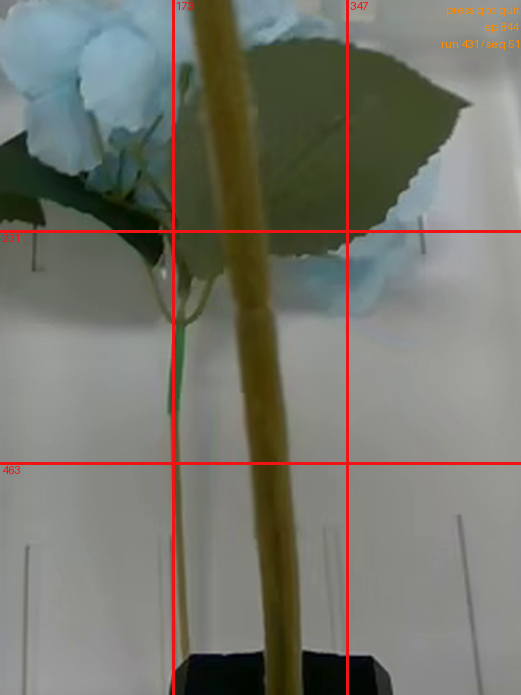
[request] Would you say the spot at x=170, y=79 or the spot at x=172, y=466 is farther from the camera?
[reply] the spot at x=172, y=466
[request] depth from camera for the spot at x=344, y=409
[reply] around 33.4 centimetres
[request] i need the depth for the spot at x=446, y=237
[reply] around 35.3 centimetres
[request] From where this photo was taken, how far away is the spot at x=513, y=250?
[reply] around 35.4 centimetres
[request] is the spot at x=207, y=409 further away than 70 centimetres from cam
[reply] nope
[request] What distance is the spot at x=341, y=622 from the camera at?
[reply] around 31.6 centimetres
